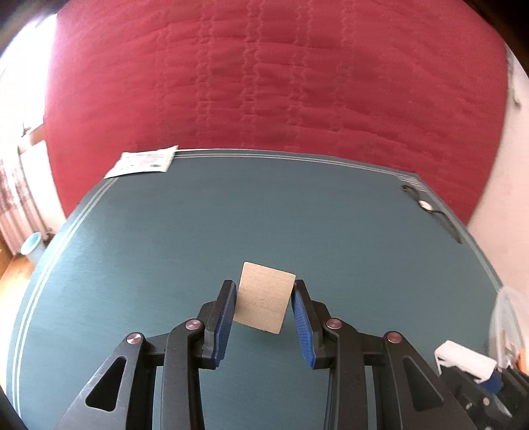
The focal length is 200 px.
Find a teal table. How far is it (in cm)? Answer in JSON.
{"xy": [231, 215], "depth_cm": 25.2}
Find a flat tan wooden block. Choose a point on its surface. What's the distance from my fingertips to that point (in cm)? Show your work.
Where the fingertips would meet: at (265, 285), depth ≈ 13.1 cm
Flat tan wooden block: at (263, 306), depth ≈ 10.9 cm
Ahead = object depth - fingertip depth = 10.9 - 13.1 = -2.2 cm
Right of the fingertips ≈ -0.1 cm
Down from the fingertips ≈ 0.6 cm
Total distance = √(ahead² + right² + down²) = √((-2.2)² + (-0.1)² + 0.6²) = 2.3 cm
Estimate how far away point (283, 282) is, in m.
0.107
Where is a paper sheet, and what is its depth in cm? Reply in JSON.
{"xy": [141, 162], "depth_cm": 34.4}
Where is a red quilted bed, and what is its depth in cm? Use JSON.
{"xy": [264, 76], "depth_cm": 33.3}
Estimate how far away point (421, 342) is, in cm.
13.4
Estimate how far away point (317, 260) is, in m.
0.208
